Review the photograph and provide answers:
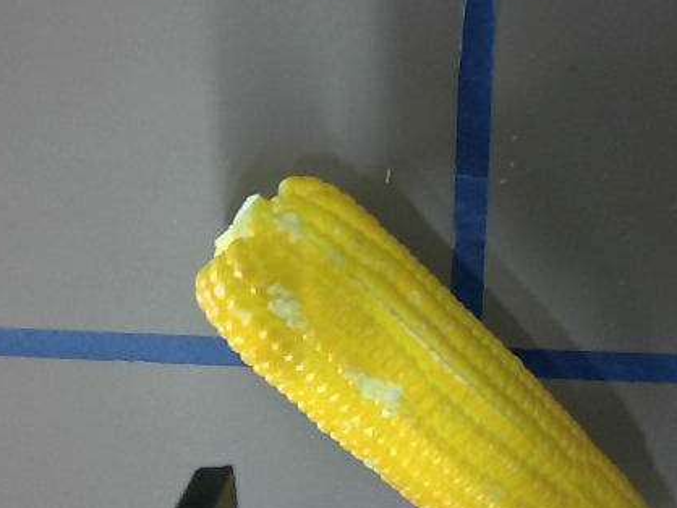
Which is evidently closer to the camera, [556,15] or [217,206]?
[556,15]

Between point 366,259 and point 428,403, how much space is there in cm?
4.0

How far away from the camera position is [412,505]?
0.255 meters

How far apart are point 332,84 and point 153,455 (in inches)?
5.44

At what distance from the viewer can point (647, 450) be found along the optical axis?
0.238 m

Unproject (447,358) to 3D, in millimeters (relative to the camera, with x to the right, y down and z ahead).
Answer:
(28, 27, 192)

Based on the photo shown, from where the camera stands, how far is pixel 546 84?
20.9 cm

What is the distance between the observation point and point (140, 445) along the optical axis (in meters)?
0.261

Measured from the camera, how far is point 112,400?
0.257 meters

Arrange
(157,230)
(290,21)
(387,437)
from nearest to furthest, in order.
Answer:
(387,437)
(290,21)
(157,230)

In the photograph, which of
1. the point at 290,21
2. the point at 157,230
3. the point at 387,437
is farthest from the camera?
the point at 157,230

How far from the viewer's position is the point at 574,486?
202 millimetres

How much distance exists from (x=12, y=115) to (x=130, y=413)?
10.2 centimetres

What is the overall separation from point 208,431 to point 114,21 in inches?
5.23

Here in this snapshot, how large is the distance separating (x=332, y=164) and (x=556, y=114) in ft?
0.221

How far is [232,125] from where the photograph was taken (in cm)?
22.5

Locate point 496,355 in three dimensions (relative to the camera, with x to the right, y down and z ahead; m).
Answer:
(0.043, 0.028, 0.205)

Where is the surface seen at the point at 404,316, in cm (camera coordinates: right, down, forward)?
(1.7, 1.6, 19.0)

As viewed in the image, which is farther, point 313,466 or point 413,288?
point 313,466

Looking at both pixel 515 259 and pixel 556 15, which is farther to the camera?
pixel 515 259

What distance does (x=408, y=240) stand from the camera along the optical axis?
0.748ft

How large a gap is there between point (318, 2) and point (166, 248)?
89 mm

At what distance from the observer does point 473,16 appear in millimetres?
207
